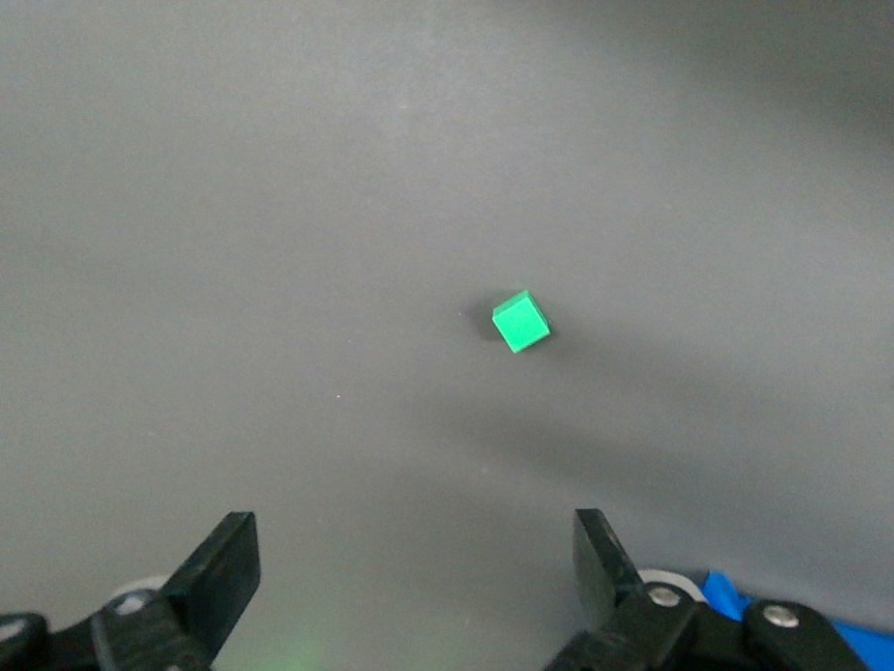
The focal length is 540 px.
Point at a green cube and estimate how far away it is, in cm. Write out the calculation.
Location: (520, 320)
Opposite edges: (507, 301), (533, 343)
Apparent span = sqrt((533 - 507)^2 + (343 - 301)^2) = 49 px
Physical span ≈ 4.1 cm
Depth = focal length * physical span / apparent span = 540 * 4.1 / 49 = 45.2 cm
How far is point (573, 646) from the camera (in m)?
0.08
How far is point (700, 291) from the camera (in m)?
0.47
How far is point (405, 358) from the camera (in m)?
0.51
